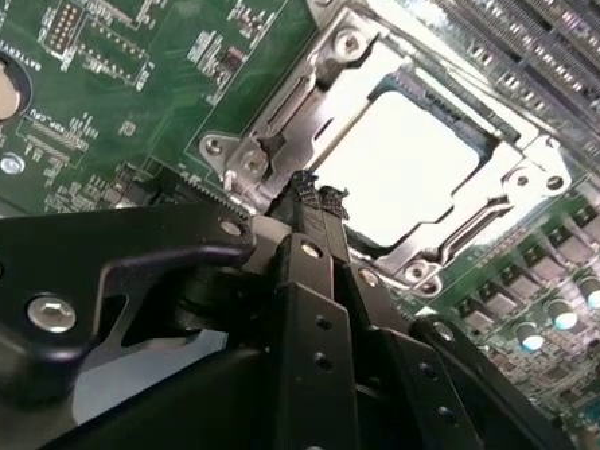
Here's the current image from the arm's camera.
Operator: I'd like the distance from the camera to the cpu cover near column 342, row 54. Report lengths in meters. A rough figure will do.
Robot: Approx. 0.15 m.
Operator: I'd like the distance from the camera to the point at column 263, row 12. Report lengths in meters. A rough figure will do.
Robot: Approx. 0.15 m.
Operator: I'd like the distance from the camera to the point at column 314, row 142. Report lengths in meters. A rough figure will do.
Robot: Approx. 0.16 m.
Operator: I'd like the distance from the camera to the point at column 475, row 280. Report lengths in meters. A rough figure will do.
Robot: Approx. 0.20 m.
